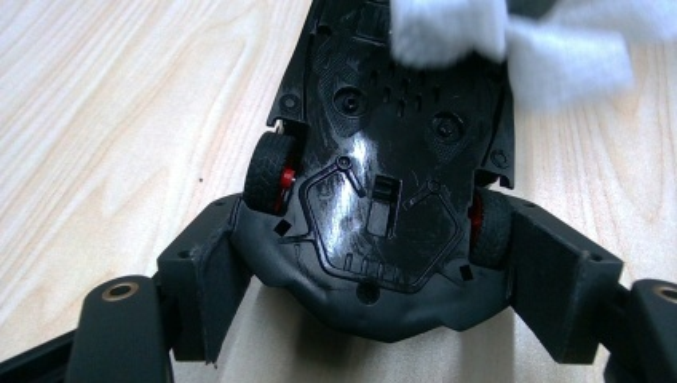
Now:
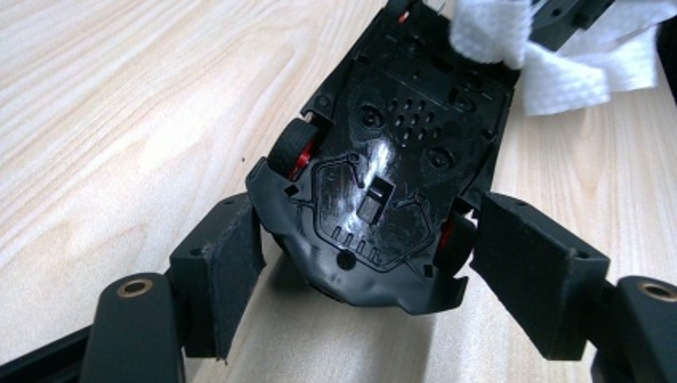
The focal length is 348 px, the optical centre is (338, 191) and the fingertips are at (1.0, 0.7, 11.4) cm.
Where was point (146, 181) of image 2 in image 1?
[109, 226]
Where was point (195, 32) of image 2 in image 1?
[143, 53]
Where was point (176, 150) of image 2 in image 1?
[133, 187]
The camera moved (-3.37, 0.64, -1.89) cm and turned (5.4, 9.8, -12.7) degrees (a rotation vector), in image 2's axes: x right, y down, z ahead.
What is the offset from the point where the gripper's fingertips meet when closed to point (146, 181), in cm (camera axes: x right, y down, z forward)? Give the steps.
Match in image 1: (109, 226)
Lens distortion: small
With the camera's turn undone = (109, 226) rotated by (-5.4, -9.8, 12.7) degrees = (3, 200)
Parallax in x = 3 − 146 = -143 px
Pixels from centre = 3 − 338 = -335 px
Depth = (focal length × move right − pixels from centre × move ahead) / parallax = (348 × (-3.37) − (-335) × (-1.89)) / (-143) = (-1172.76 − 633.15) / (-143) = -1805.91 / (-143) = 12.6 cm
Right of the camera = (x − centre x) × depth / focal length = (146 − 338) × 12.6 / 348 = -7.0 cm
Down from the camera = (y − centre y) × depth / focal length = (181 − 191) × 12.6 / 348 = -0.4 cm
From the fingertips = (right, down, depth) − fingertips = (-7.0, -0.4, 12.6) − (1.0, 0.7, 11.4) = (-8.0, -1.1, 1.2) cm
Between the fingers? no
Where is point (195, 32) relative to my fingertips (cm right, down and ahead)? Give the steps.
Match in image 1: (143, 53)
Lens distortion: small
With the camera's turn undone = (143, 53) rotated by (-5.4, -9.8, 12.7) degrees = (102, 28)
Parallax in x = 102 − 195 = -93 px
Pixels from centre = 102 − 338 = -236 px
Depth = (focal length × move right − pixels from centre × move ahead) / parallax = (348 × (-3.37) − (-236) × (-1.89)) / (-93) = (-1172.76 − 446.04) / (-93) = -1618.8 / (-93) = 17.4 cm
Right of the camera = (x − centre x) × depth / focal length = (195 − 338) × 17.4 / 348 = -7.1 cm
Down from the camera = (y − centre y) × depth / focal length = (32 − 191) × 17.4 / 348 = -8.0 cm
From the fingertips = (right, down, depth) − fingertips = (-7.1, -8.0, 17.4) − (1.0, 0.7, 11.4) = (-8.1, -8.7, 6.0) cm
Between the fingers? no
